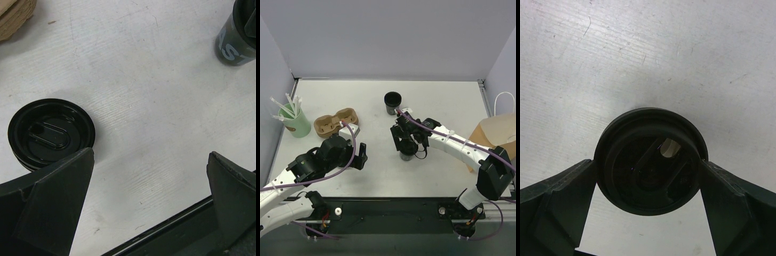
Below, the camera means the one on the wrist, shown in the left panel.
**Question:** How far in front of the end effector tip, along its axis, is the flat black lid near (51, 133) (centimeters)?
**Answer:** About 7.2 centimeters.

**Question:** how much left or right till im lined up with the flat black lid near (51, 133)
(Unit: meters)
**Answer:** It's 0.122 meters left.

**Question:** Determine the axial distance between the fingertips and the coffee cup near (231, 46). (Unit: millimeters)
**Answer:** Estimated 187 millimeters.

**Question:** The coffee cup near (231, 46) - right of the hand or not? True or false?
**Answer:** true

